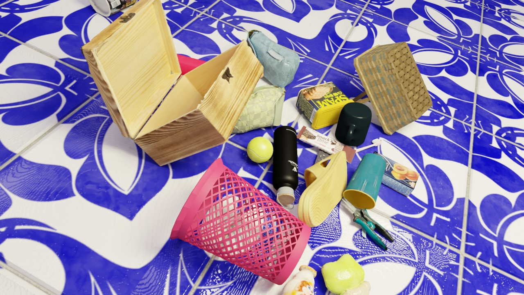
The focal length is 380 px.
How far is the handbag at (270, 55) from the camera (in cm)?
114.4
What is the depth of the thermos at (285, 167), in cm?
91.6
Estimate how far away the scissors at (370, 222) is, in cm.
86.5
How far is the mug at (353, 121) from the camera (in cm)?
101.8
